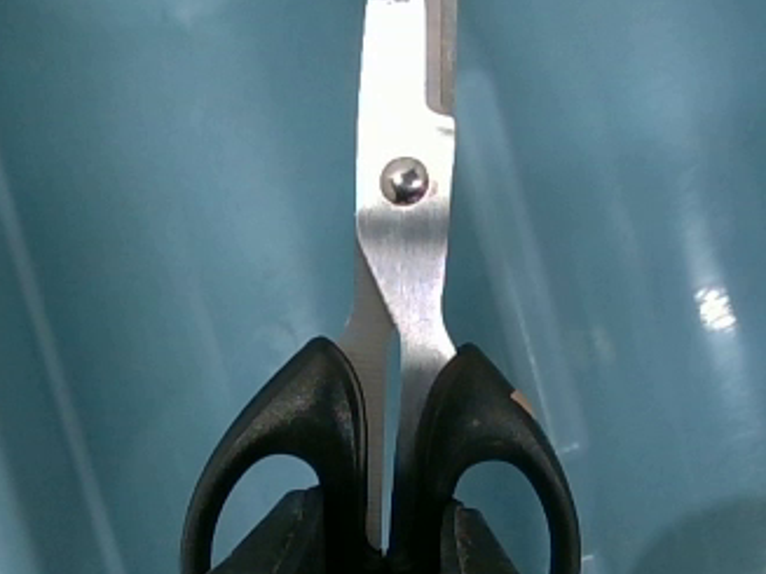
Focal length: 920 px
Work out how far left or right the scissors at <408, 244> is from the claw. In millimetres, please. Roughly is fine.
=> 4 mm right
how far ahead along the gripper direction is the scissors at <408, 244>
[A] 103 mm
[B] 24 mm
[C] 214 mm
[D] 49 mm
=> [B] 24 mm
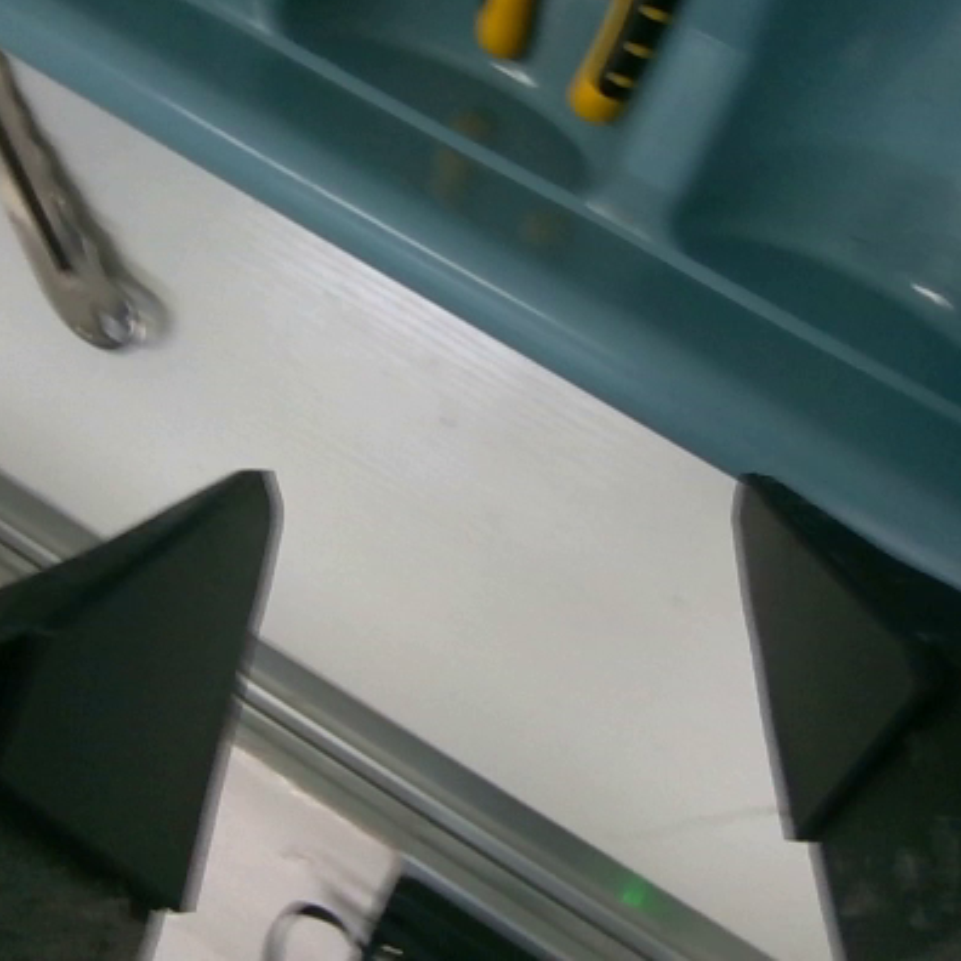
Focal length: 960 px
Work out how far left or right the knife at <44, 209> is from the claw.
[A] 184 mm left
[B] 184 mm right
=> [A] 184 mm left
how far ahead along the gripper direction is the knife at <44, 209>
[A] 197 mm
[B] 335 mm
=> [A] 197 mm
